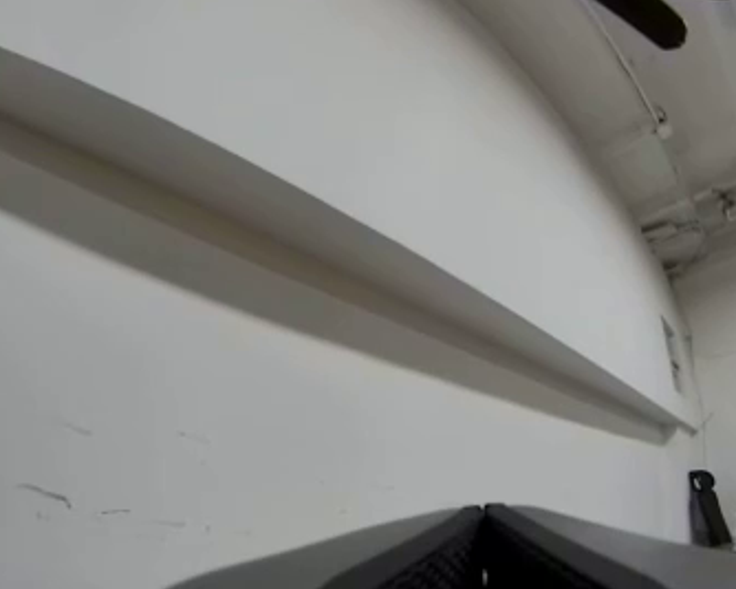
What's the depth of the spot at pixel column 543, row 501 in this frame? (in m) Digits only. 0.730
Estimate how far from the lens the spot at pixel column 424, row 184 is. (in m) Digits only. 0.686
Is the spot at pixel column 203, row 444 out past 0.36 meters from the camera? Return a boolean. True
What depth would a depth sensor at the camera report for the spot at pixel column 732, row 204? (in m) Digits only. 1.384
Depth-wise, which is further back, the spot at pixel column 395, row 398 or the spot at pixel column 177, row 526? spot at pixel column 395, row 398
